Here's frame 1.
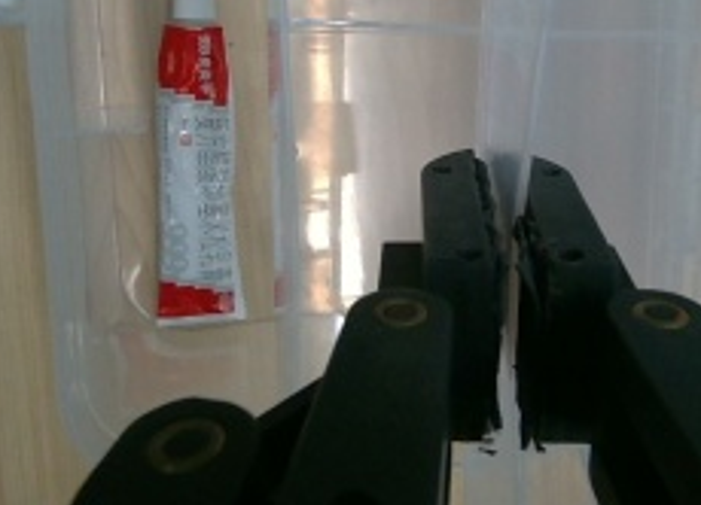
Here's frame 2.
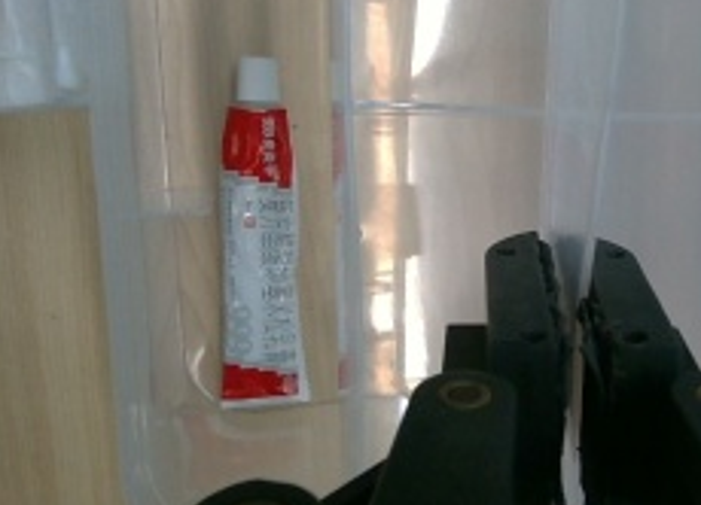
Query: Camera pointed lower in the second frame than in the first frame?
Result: no
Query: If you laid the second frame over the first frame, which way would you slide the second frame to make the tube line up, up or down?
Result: up
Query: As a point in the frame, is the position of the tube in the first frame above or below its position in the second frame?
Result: above
